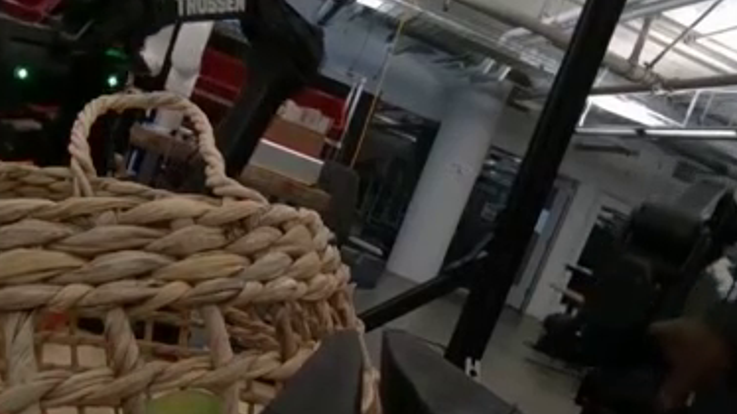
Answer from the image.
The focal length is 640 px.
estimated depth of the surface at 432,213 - 519.4 cm
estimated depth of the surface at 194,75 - 253.8 cm
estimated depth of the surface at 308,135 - 303.4 cm
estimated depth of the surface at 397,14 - 525.7 cm
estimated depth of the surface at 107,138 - 59.9 cm
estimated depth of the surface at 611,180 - 517.0 cm
